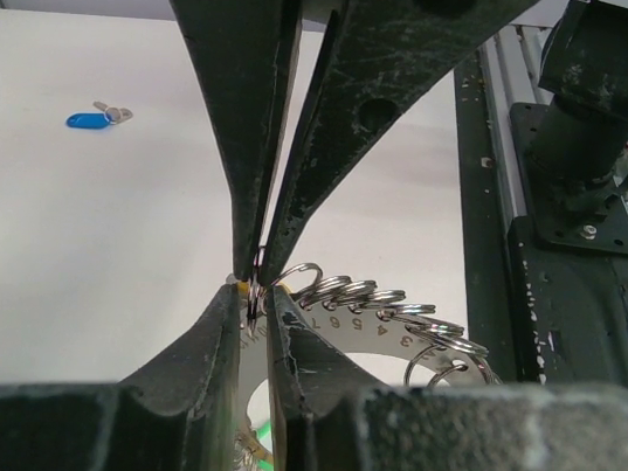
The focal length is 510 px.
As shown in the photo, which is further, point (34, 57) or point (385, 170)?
point (34, 57)

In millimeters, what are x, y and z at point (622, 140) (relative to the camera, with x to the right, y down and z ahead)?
(230, -71, 404)

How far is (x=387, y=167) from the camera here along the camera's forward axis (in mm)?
459

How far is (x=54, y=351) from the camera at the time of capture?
305 mm

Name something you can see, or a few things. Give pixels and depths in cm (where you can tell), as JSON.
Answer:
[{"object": "silver metal keyring", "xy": [367, 305]}, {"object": "small blue-capped key", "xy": [90, 120], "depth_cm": 48.8}]

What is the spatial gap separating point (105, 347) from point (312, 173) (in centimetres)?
25.1

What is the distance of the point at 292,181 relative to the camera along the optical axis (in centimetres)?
11.8

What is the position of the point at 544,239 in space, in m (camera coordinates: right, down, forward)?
(0.167, 0.003, 0.389)

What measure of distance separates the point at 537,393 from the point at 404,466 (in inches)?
0.43

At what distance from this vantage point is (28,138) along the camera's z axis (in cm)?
46.7

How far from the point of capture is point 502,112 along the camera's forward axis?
0.527 m

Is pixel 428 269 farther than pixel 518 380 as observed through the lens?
Yes

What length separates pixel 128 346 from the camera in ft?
1.023

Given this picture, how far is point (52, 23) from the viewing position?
0.657 m

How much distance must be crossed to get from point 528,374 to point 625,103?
0.631 ft

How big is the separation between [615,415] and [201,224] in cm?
37.6

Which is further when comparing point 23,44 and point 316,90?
point 23,44

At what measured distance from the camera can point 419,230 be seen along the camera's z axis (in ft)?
1.327
